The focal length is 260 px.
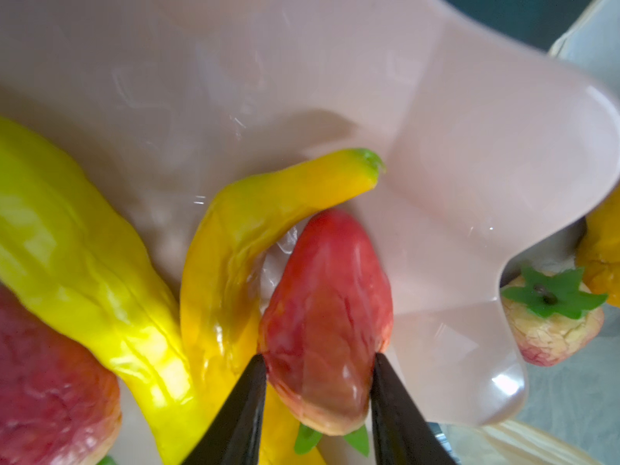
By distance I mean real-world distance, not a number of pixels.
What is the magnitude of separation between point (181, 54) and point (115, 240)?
5.5cm

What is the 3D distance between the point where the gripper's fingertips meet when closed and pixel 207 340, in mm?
41

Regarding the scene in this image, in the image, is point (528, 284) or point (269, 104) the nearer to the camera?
point (269, 104)

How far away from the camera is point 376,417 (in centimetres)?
8.7

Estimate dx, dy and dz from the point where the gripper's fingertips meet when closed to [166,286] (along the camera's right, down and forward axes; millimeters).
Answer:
(-58, -30, 9)

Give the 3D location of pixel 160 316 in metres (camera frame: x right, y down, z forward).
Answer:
(-0.055, 0.028, 0.097)

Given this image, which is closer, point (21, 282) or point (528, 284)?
point (21, 282)

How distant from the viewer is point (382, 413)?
0.079 metres

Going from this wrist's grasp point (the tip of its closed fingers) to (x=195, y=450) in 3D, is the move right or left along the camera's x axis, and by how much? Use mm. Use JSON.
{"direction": "left", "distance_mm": 27}

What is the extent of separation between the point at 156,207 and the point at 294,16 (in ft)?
0.251

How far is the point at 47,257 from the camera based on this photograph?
71mm

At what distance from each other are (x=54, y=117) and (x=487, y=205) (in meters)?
0.125

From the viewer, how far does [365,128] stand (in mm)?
74

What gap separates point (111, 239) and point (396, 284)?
0.107 m

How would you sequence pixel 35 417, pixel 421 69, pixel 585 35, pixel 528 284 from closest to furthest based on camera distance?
pixel 421 69 < pixel 35 417 < pixel 585 35 < pixel 528 284

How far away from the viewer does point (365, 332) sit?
8.4 centimetres

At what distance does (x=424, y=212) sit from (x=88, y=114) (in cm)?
10.7

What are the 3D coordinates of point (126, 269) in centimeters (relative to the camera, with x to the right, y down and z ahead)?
(-5.9, 1.1, 8.6)

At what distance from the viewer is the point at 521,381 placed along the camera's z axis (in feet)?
0.334

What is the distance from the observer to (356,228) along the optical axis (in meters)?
0.091

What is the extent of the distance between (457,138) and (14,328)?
14.1 centimetres

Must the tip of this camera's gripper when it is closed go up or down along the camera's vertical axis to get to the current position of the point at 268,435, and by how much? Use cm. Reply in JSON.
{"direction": "down", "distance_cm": 2.5}

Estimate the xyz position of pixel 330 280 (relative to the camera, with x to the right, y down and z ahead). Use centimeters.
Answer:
(0.7, 1.4, 8.3)

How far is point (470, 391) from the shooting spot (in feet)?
0.380

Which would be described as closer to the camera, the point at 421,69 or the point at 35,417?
the point at 421,69

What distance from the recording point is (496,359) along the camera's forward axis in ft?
0.347

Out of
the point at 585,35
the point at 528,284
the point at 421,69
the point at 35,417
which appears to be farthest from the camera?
the point at 528,284
